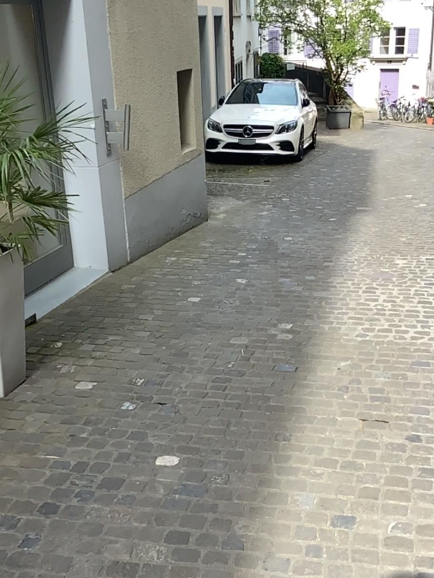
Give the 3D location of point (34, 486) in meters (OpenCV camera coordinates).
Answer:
(-0.70, 0.75, 2.96)

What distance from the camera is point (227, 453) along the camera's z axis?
3.20 metres

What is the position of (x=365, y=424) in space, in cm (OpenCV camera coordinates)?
(66, 60, 344)

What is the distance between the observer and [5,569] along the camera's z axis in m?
2.47

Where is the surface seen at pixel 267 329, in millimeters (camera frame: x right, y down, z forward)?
(303, 243, 4644)

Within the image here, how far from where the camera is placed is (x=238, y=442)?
130 inches

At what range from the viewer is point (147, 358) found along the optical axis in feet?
13.9

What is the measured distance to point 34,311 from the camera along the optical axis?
4875mm

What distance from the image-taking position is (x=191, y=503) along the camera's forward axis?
283cm

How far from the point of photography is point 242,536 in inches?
103

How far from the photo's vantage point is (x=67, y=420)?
3.51 meters

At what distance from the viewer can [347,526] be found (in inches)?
105
